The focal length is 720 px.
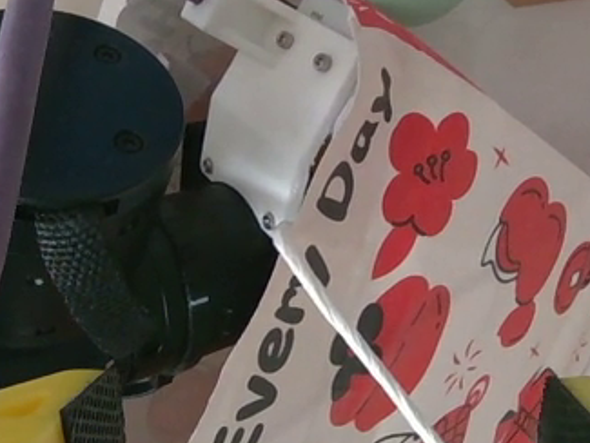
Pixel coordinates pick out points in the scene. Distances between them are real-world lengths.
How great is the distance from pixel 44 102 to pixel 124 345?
0.06 metres

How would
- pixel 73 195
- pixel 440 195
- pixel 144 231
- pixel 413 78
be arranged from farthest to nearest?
pixel 440 195 > pixel 413 78 > pixel 144 231 > pixel 73 195

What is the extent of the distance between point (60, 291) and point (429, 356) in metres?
0.12

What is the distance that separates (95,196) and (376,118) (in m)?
0.07

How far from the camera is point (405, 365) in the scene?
22.9 cm

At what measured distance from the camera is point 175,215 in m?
0.19

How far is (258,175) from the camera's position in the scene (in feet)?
0.63

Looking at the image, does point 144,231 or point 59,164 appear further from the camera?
point 144,231

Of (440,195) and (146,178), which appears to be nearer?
(146,178)

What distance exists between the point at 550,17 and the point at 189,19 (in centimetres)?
29.6

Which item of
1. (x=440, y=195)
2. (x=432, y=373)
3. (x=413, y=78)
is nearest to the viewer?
(x=413, y=78)

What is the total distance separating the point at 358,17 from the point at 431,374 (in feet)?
0.41

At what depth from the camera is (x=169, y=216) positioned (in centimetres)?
18.7

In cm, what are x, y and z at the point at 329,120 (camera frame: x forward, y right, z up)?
(17.9, 0.9, 2.6)

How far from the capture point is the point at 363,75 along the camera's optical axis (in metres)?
0.18

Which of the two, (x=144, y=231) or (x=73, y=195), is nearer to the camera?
(x=73, y=195)

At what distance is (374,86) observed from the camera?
0.18 m

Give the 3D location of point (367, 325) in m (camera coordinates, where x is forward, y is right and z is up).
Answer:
(0.207, 0.021, -0.029)

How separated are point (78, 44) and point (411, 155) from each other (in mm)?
90

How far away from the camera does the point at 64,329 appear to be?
17.7cm

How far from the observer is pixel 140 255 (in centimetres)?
17.3

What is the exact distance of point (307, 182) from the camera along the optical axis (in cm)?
17.8

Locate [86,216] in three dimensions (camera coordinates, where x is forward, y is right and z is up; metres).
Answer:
(0.146, -0.042, 0.001)
